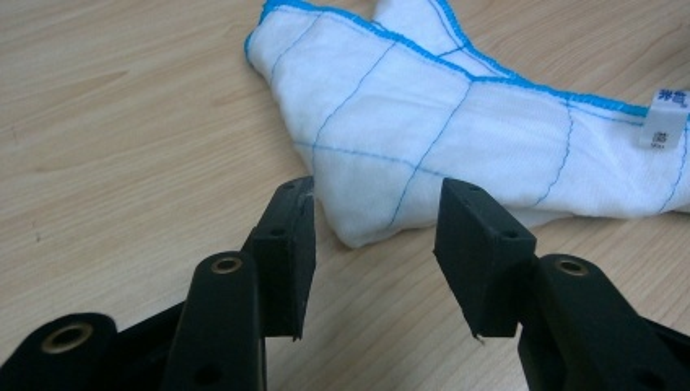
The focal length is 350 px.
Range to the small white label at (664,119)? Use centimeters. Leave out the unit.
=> 14.5
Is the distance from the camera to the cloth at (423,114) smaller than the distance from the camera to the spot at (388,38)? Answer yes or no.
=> yes
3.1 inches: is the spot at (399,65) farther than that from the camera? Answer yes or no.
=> yes
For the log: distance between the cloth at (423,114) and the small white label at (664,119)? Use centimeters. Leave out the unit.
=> 9.8
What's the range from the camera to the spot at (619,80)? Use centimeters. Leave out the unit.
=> 21.3
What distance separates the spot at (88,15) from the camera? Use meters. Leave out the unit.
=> 0.240
